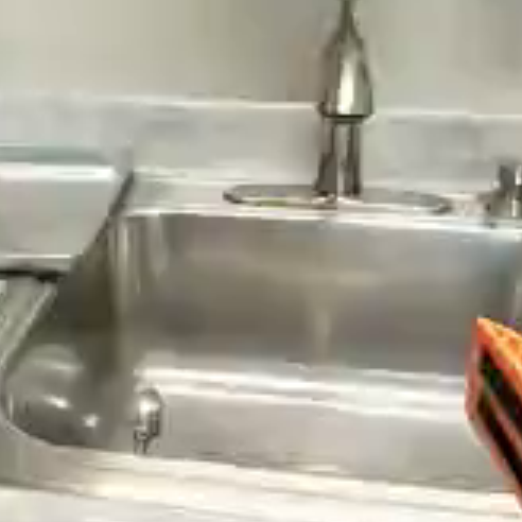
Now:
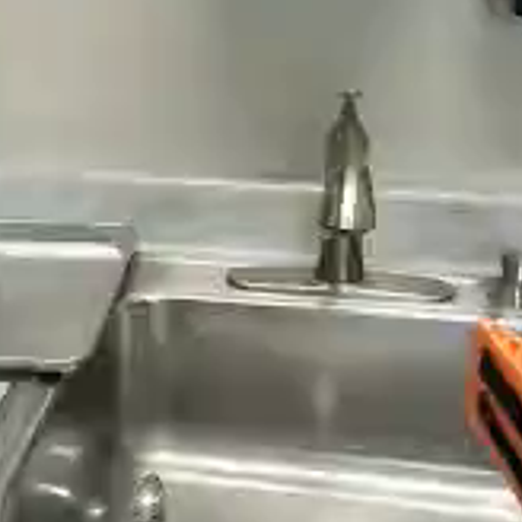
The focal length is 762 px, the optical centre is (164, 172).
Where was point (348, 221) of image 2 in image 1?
[346, 107]
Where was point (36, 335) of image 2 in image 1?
[33, 238]
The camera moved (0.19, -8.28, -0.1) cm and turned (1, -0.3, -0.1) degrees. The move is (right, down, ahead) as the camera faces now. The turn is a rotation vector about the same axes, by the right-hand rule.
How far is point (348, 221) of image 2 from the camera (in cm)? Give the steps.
Match in image 1: (346, 107)
Lens distortion: small
With the camera's turn undone = (346, 107) rotated by (-1, 0.3, 0.1) degrees = (350, 121)
Shift in y = 121 − 221 = -100 px
Pixels from centre = 121 − 172 = -51 px
Depth = (focal length × move down − pixels from centre × move ahead) / shift = (762 × (-8.28) − (-51) × (-0.1)) / (-100) = (-6309.36 − 5.1) / (-100) = -6314.46 / (-100) = 63.1 cm
